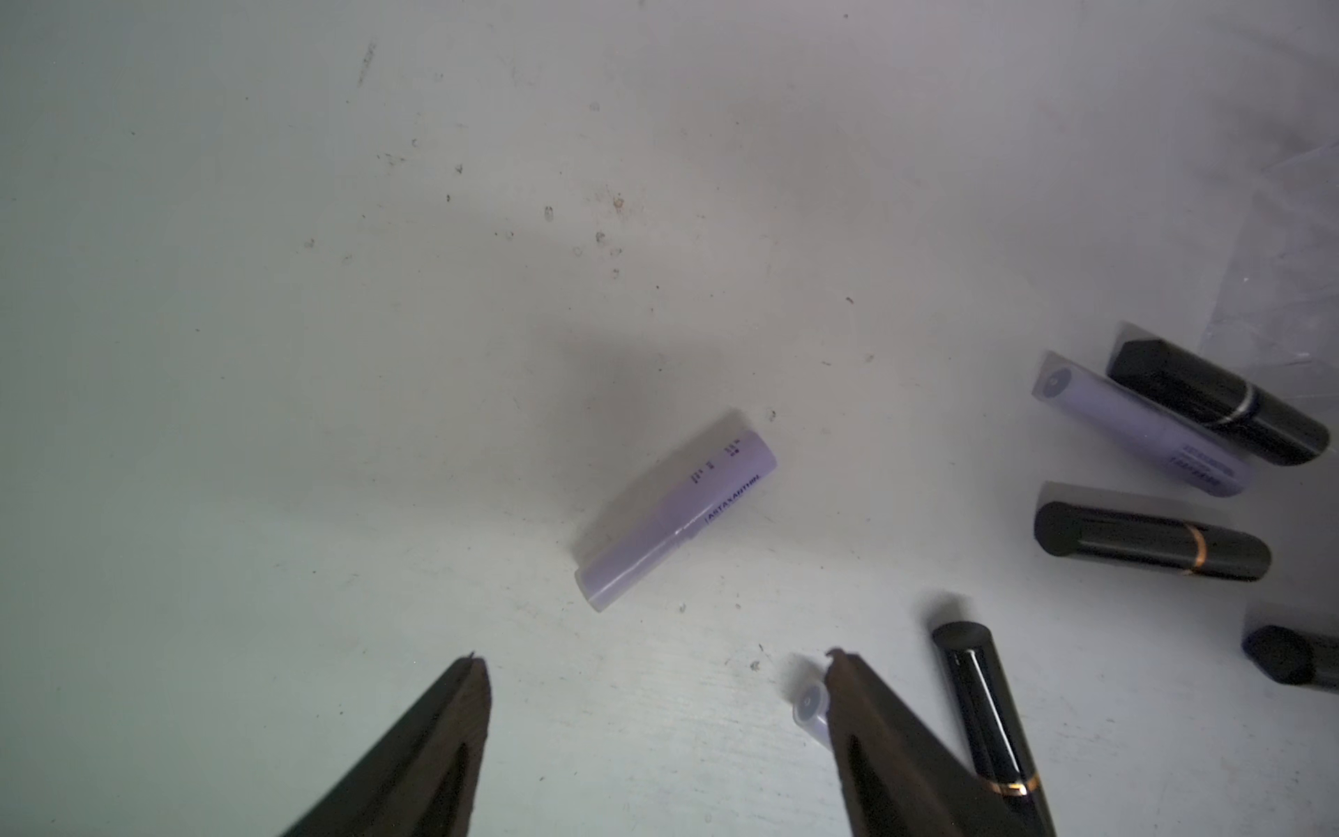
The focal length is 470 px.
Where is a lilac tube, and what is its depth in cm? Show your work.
Pixel: (732, 472)
Edges: (584, 596), (765, 444)
Apparent size = sqrt((765 - 584)^2 + (596 - 444)^2) = 236 px
Physical size: about 8.0 cm
Depth = focal length * physical size / apparent size = 470 * 8.0 / 236 = 15.9 cm
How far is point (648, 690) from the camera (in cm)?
17.5
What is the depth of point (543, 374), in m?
0.179
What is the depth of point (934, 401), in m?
0.189
